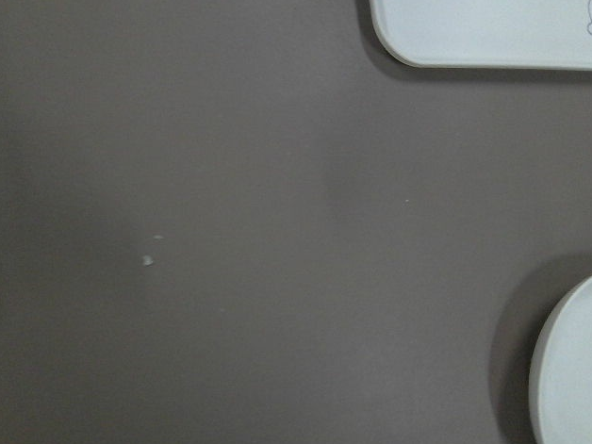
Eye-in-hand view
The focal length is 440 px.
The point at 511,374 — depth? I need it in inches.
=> 13.6 in
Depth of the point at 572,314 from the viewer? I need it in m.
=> 0.356 m
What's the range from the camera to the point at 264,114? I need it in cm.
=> 29.5 cm
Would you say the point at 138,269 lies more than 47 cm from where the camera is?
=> nope
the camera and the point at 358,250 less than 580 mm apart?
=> yep
